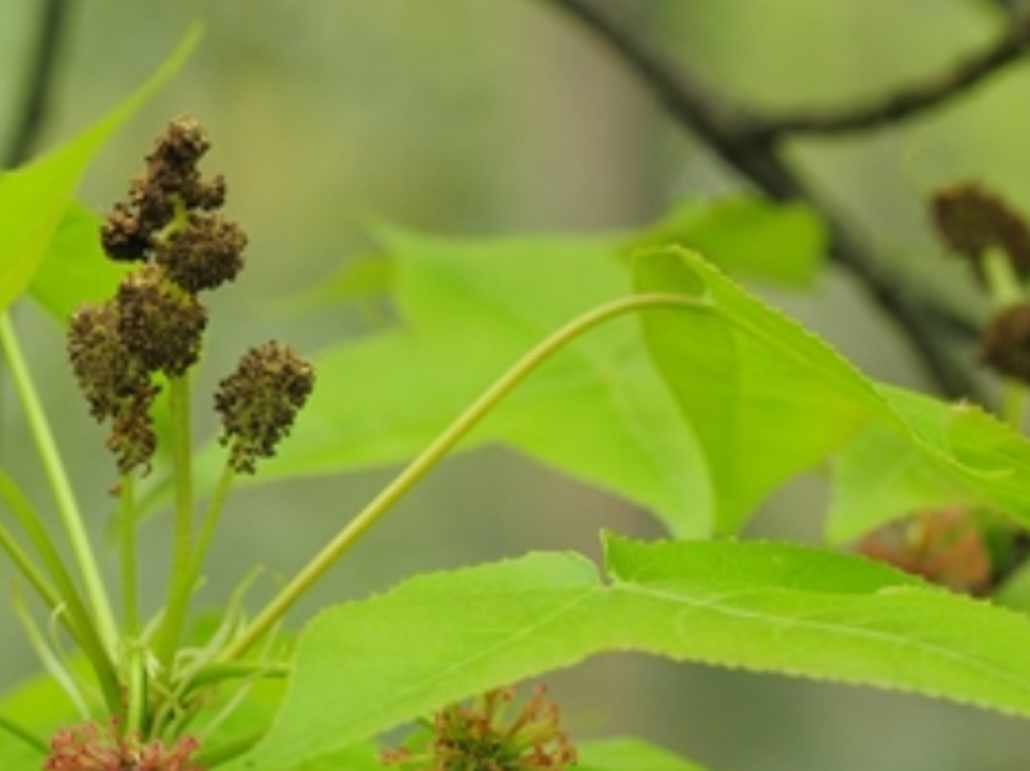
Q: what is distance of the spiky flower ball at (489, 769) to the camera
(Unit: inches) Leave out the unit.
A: 10.0
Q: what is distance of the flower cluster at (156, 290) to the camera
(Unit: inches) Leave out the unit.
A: 9.6
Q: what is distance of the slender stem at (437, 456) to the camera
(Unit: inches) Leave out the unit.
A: 10.2
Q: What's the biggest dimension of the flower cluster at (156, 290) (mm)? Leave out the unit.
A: 28
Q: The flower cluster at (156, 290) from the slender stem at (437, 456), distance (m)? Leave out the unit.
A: 0.030
